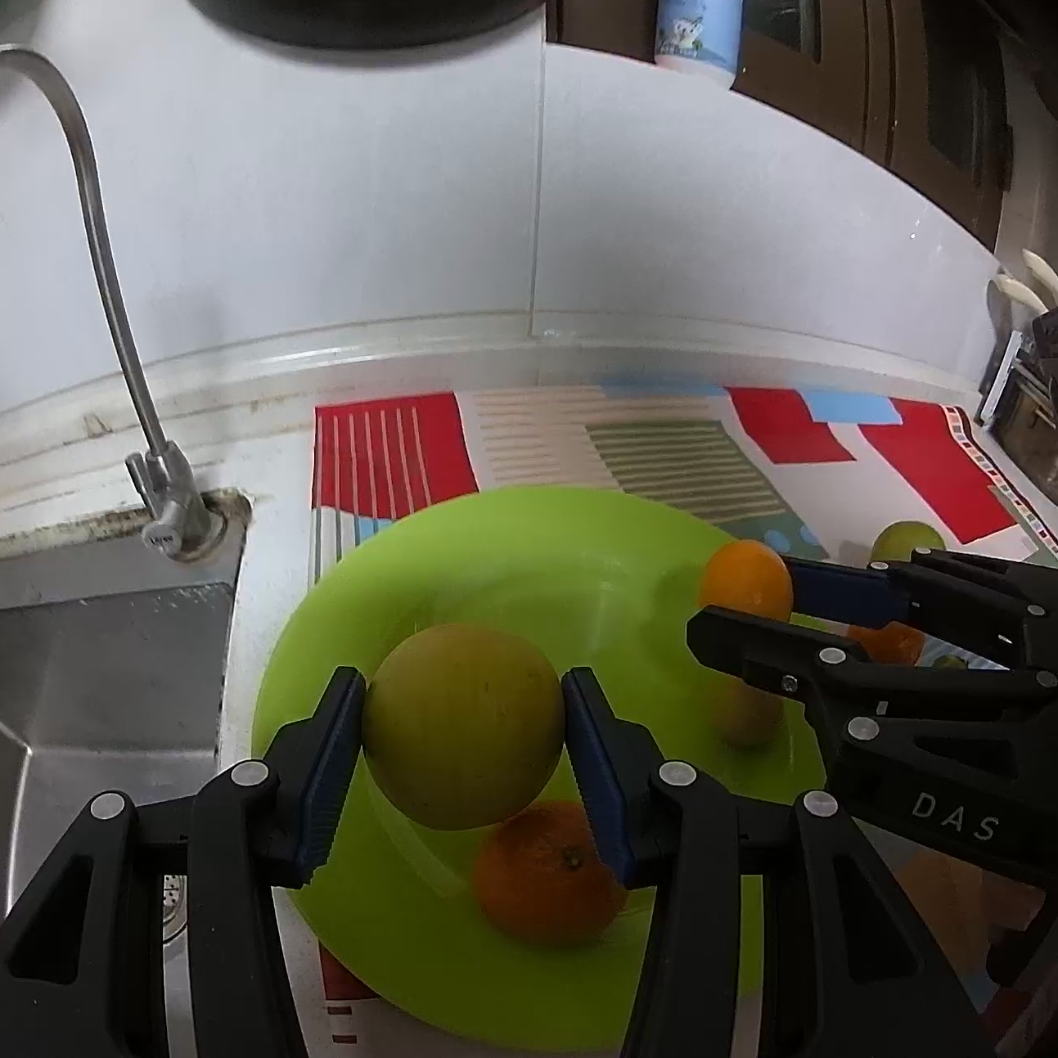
From where the picture was taken, the green plate is about 212 millimeters away.
The span of the green fruit @ (465, 704) from edge to edge is 43 millimeters.
The distance between the lens and the green fruit @ (465, 704) is 96 millimeters.
